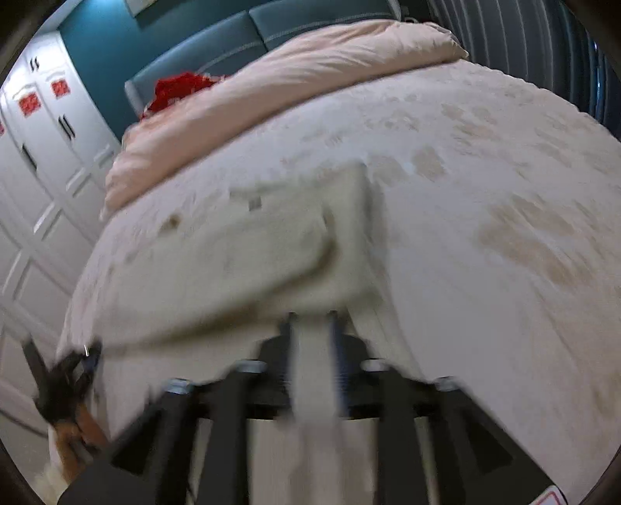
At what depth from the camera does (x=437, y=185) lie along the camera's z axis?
248mm

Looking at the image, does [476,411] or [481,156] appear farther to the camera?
[481,156]

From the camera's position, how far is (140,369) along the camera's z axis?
0.677 feet

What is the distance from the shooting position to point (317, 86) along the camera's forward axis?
630 millimetres

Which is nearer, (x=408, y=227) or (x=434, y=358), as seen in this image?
(x=434, y=358)

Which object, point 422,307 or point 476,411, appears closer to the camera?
point 476,411

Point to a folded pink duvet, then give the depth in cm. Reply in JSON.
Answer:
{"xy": [310, 78], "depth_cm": 61.3}

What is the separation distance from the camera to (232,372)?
0.242 feet

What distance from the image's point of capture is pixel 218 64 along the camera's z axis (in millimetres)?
1018

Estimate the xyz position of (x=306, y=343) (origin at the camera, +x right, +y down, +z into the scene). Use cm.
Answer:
(-0.5, 6.1, 17.2)

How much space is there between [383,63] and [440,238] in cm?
85.3

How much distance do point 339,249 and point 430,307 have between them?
0.09 meters

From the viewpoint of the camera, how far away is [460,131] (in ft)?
1.01

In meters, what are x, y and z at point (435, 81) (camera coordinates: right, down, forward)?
(0.387, -0.566, 0.525)

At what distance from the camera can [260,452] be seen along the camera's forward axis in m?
0.13

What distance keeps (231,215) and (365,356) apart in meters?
0.29

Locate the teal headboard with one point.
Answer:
(241, 35)

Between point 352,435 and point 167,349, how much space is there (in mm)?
202

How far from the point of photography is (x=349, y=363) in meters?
0.08
